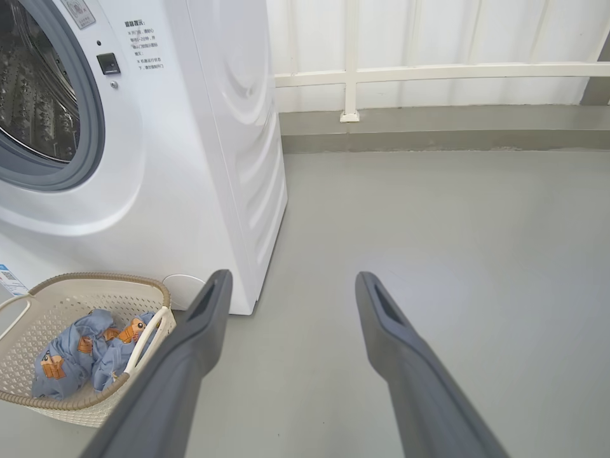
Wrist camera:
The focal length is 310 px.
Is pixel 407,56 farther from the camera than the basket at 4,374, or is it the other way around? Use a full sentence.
Checking pixel 407,56 against the basket at 4,374, the farther from the camera turns out to be pixel 407,56.
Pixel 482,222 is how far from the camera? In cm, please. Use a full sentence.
From the viewpoint of this photo, pixel 482,222 is 79.2 cm away.
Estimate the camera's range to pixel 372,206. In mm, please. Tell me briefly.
Pixel 372,206 has a depth from the camera of 875 mm.
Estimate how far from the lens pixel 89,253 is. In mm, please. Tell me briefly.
Pixel 89,253 sits 530 mm from the camera.
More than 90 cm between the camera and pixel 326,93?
yes
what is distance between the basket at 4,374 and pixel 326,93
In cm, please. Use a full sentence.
Pixel 326,93 lies at a distance from the basket at 4,374 of about 117.2 cm.
